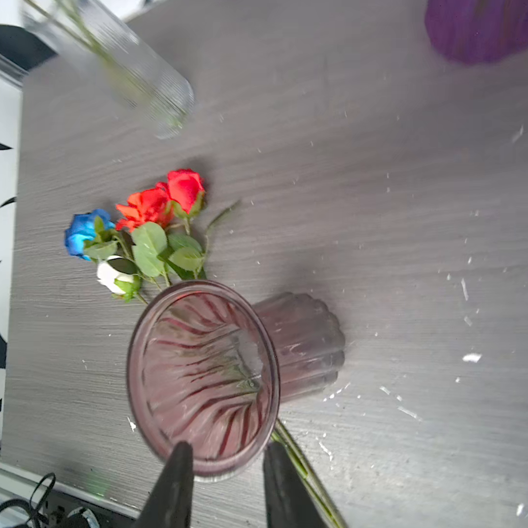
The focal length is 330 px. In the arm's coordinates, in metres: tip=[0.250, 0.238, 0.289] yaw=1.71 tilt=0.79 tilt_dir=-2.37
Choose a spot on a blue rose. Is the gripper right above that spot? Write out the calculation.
Blue rose: pixel (81, 232)
Spot straight below the gripper: (368, 357)
Error right in the image: about -0.366 m
Error up in the image: about 0.156 m
Image right, in the arm's axes = (cos(yaw), sin(yaw)) = (cos(1.71), sin(1.71)) = (-0.139, 0.990)
Image up, in the arm's axes = (-sin(yaw), cos(yaw)) = (-0.990, -0.139)
Move = error right * image right + error up * image up = -0.366 * (-0.139, 0.990) + 0.156 * (-0.990, -0.139) = (-0.104, -0.384) m
New position = tip + move = (0.250, 0.238) + (-0.104, -0.384) = (0.146, -0.146) m
Length of the move = sqrt((-0.104)^2 + (-0.384)^2) = 0.398 m
Lined up (within 0.02 m)? 0.398 >= 0.02, so no
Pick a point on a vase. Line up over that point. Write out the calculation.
Vase: pixel (64, 15)
Spot straight below the gripper: (368, 357)
Error right in the image: about -0.230 m
Error up in the image: about 0.314 m
Image right, in the arm's axes = (cos(yaw), sin(yaw)) = (cos(1.71), sin(1.71)) = (-0.139, 0.990)
Image up, in the arm's axes = (-sin(yaw), cos(yaw)) = (-0.990, -0.139)
Move = error right * image right + error up * image up = -0.230 * (-0.139, 0.990) + 0.314 * (-0.990, -0.139) = (-0.279, -0.271) m
New position = tip + move = (0.250, 0.238) + (-0.279, -0.271) = (-0.029, -0.033) m
Length of the move = sqrt((-0.279)^2 + (-0.271)^2) = 0.389 m
Lined up already (within 0.02 m)? 0.389 >= 0.02, so no
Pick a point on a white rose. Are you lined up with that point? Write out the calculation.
White rose: pixel (107, 274)
Spot straight below the gripper: (368, 357)
Error right in the image: about -0.325 m
Error up in the image: about 0.097 m
Image right, in the arm's axes = (cos(yaw), sin(yaw)) = (cos(1.71), sin(1.71)) = (-0.139, 0.990)
Image up, in the arm's axes = (-sin(yaw), cos(yaw)) = (-0.990, -0.139)
Move = error right * image right + error up * image up = -0.325 * (-0.139, 0.990) + 0.097 * (-0.990, -0.139) = (-0.051, -0.335) m
New position = tip + move = (0.250, 0.238) + (-0.051, -0.335) = (0.199, -0.097) m
Length of the move = sqrt((-0.051)^2 + (-0.335)^2) = 0.339 m
Lined up (within 0.02 m)? 0.339 >= 0.02, so no
